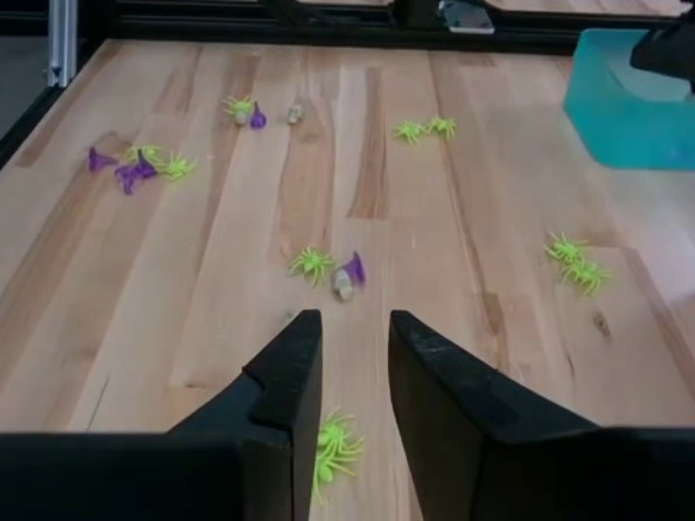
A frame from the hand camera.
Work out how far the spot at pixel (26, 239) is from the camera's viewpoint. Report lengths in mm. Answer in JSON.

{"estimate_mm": 318}

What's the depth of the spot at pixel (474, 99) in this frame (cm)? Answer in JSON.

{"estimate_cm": 47.4}

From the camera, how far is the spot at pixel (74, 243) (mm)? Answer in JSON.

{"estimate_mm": 318}

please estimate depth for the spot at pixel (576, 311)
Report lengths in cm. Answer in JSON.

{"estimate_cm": 30.7}

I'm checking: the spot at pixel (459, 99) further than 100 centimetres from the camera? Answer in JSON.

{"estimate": false}

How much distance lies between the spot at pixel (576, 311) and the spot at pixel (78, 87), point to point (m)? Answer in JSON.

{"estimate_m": 0.485}

